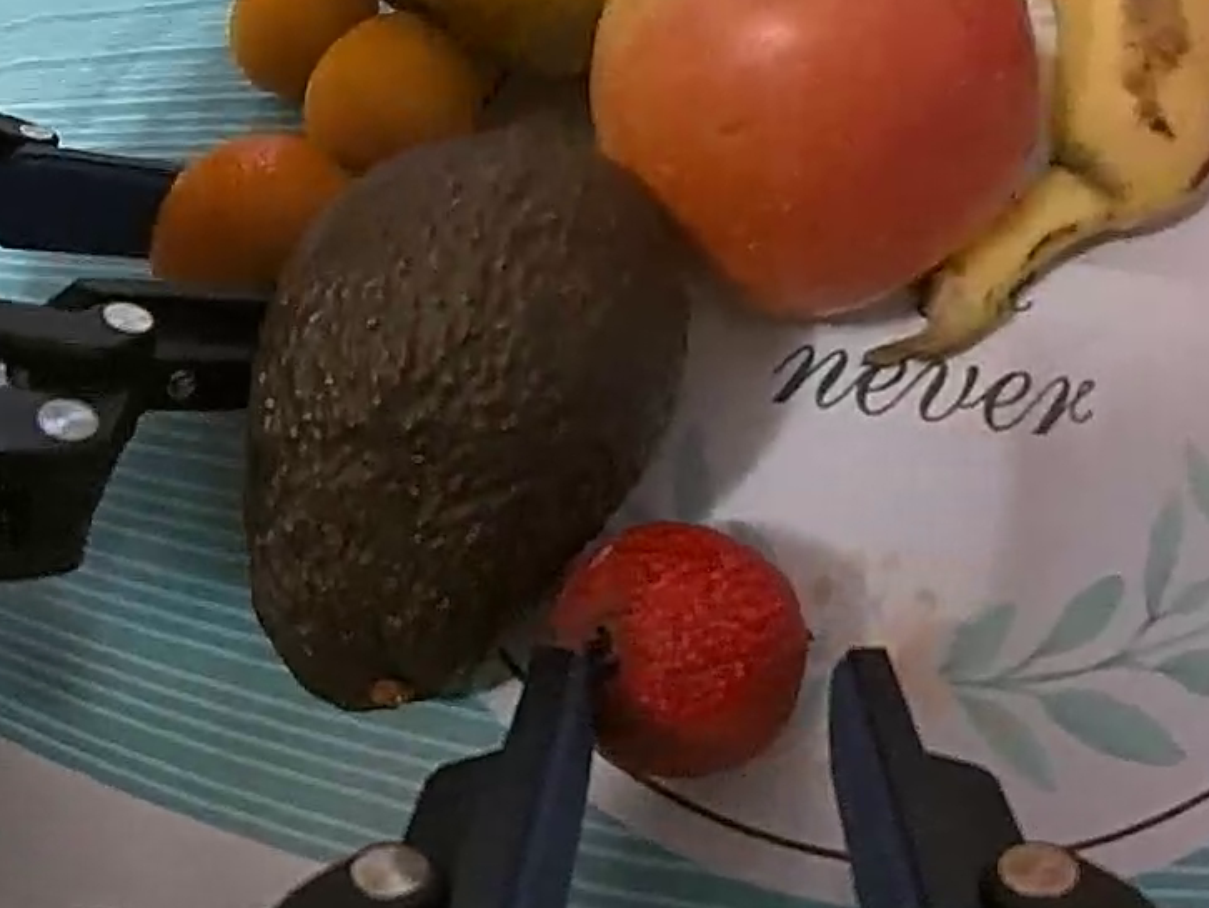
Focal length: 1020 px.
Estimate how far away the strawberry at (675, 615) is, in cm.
12.8
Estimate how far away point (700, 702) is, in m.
0.117
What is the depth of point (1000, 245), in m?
0.157
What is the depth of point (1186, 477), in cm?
15.3
